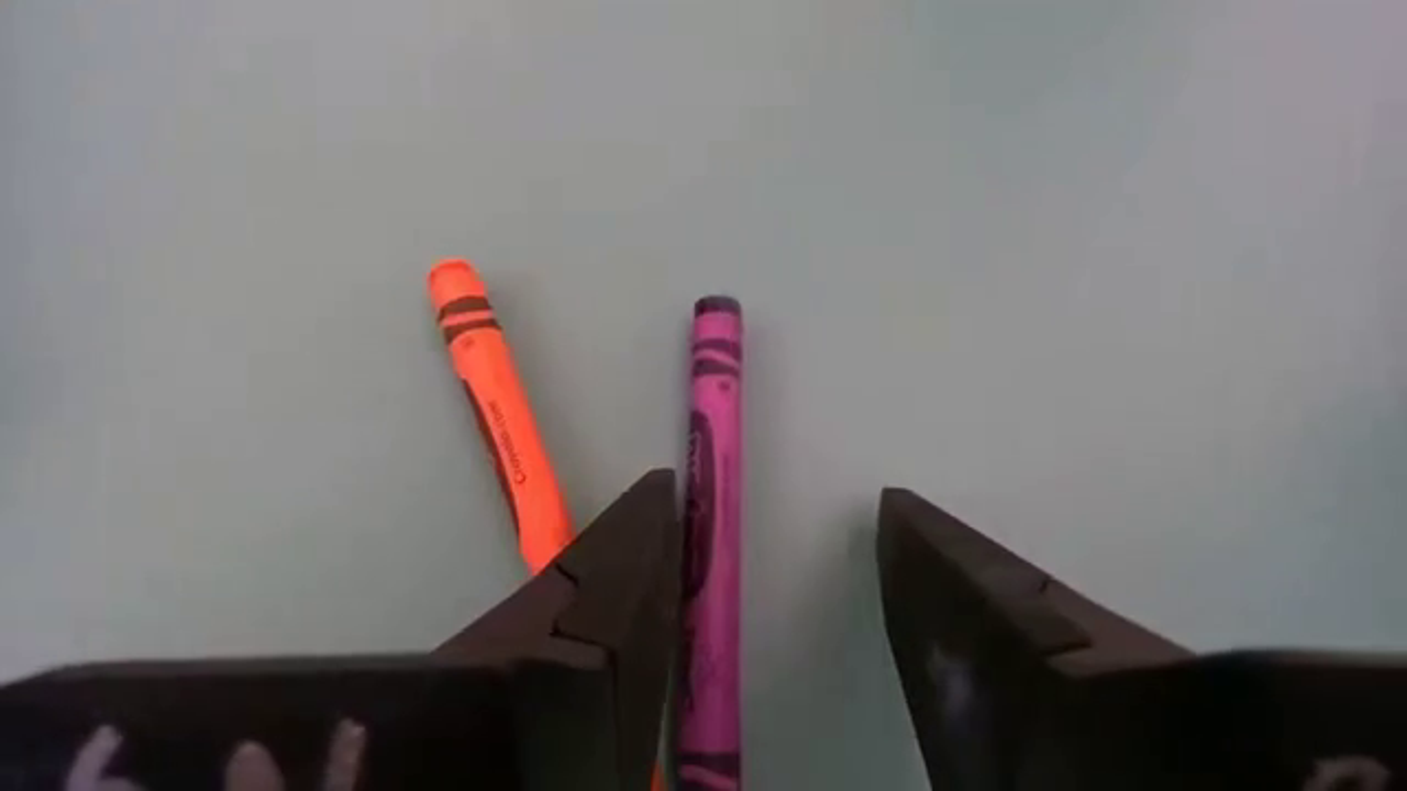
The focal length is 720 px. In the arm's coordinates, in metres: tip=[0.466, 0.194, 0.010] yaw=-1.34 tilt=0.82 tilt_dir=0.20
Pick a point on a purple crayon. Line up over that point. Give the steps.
Purple crayon: at (713, 528)
Going straight down, the gripper lands at: (782, 520)
Offset right in the image ≈ -0.011 m
Offset up in the image ≈ -0.004 m
Image right, in the arm's axes = (cos(yaw), sin(yaw)) = (cos(-1.34), sin(-1.34)) = (0.229, -0.973)
Image up, in the arm's axes = (-sin(yaw), cos(yaw)) = (0.973, 0.229)
Move = offset right · image right + offset up · image up = -0.011 · (0.229, -0.973) + (-0.004) · (0.973, 0.229) = (-0.006, 0.010) m
New position = tip + move = (0.466, 0.194) + (-0.006, 0.010) = (0.460, 0.204) m
Length of the move = √((-0.006)² + 0.010²) = 0.012 m
Lined up to begin with (within 0.02 m)? 0.012 < 0.02, so yes
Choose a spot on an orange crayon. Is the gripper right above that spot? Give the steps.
Orange crayon: at (500, 418)
Going straight down, the gripper lands at: (782, 520)
Offset right in the image ≈ -0.042 m
Offset up in the image ≈ 0.012 m
Image right, in the arm's axes = (cos(yaw), sin(yaw)) = (cos(-1.34), sin(-1.34)) = (0.229, -0.973)
Image up, in the arm's axes = (-sin(yaw), cos(yaw)) = (0.973, 0.229)
Move = offset right · image right + offset up · image up = -0.042 · (0.229, -0.973) + 0.012 · (0.973, 0.229) = (0.002, 0.044) m
New position = tip + move = (0.466, 0.194) + (0.002, 0.044) = (0.468, 0.238) m
Length of the move = √(0.002² + 0.044²) = 0.044 m
Lined up (within 0.02 m)? 0.044 ≥ 0.02, so no
